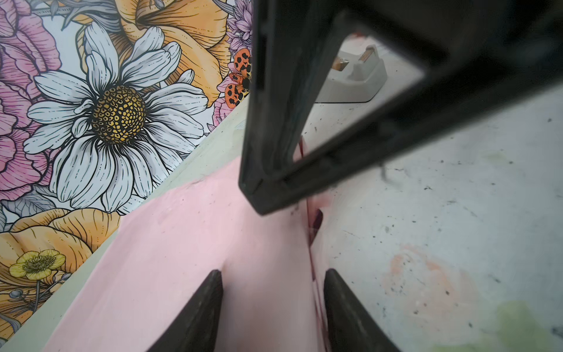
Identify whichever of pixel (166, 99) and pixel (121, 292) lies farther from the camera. pixel (166, 99)
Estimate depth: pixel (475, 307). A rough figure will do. 105 millimeters
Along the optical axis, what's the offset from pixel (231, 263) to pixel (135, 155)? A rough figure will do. 303 millimeters
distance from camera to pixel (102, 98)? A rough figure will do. 351 millimeters
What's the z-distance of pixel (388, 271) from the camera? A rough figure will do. 133 millimeters
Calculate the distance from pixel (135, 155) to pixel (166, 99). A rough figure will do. 125 millimeters
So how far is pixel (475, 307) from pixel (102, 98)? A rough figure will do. 515 millimeters
